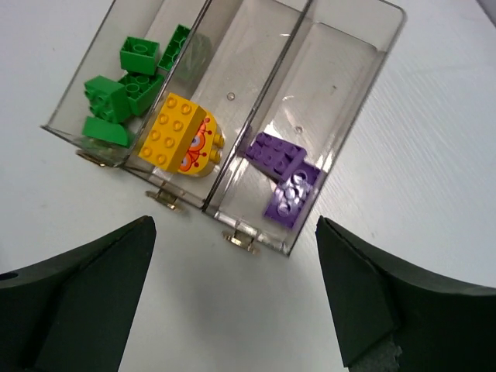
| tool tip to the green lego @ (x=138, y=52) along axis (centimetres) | 20 |
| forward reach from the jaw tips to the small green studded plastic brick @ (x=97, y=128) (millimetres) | 145 |
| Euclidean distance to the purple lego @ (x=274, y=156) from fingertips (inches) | 6 |
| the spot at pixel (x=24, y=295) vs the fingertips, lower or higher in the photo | lower |
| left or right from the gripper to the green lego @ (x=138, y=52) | left |
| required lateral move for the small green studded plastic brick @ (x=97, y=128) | left |
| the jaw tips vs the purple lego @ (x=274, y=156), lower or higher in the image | lower |
